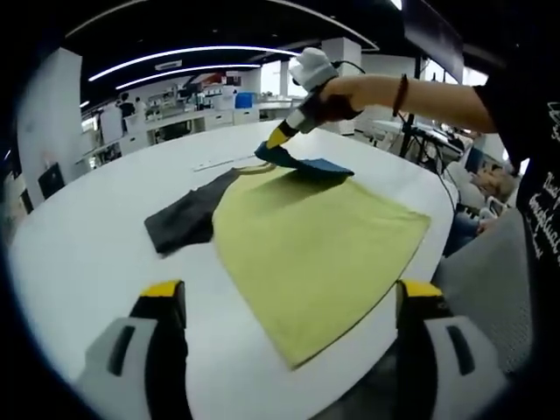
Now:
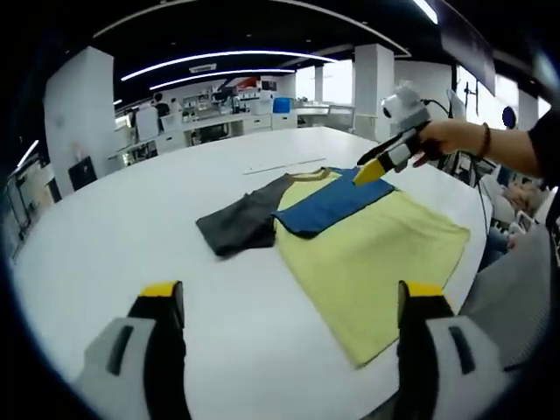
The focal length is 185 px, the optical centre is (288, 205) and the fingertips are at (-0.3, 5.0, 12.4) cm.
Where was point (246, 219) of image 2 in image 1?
[187, 216]
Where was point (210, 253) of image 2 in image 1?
[153, 251]
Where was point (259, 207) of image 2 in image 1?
[201, 203]
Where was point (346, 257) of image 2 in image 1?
[284, 251]
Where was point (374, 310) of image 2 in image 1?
[313, 306]
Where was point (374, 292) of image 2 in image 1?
[314, 287]
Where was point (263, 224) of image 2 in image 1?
[202, 220]
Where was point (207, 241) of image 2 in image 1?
[152, 240]
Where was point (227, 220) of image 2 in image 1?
[170, 218]
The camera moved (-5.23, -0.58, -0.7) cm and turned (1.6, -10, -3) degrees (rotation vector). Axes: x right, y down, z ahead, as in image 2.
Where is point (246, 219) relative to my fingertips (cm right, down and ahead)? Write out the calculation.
In image 1: (187, 216)
Lens distortion: too large to triangulate
Estimated depth ≈ 33.3 cm
Right of the camera ≈ -7.8 cm
Down from the camera ≈ 2.5 cm
From the fingertips = (right, down, depth) − fingertips = (-7.8, 2.5, 33.3) − (-0.3, 5.0, 12.4) = (-7.5, -2.5, 20.9) cm
Between the fingers? no
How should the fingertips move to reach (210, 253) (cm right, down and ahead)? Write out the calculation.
In image 1: (153, 251)
Lens distortion: too large to triangulate
Estimated depth ≈ 27.2 cm
Right of the camera ≈ -12.5 cm
Down from the camera ≈ 7.8 cm
From the fingertips = (right, down, depth) − fingertips = (-12.5, 7.8, 27.2) − (-0.3, 5.0, 12.4) = (-12.2, 2.8, 14.8) cm
Between the fingers? no
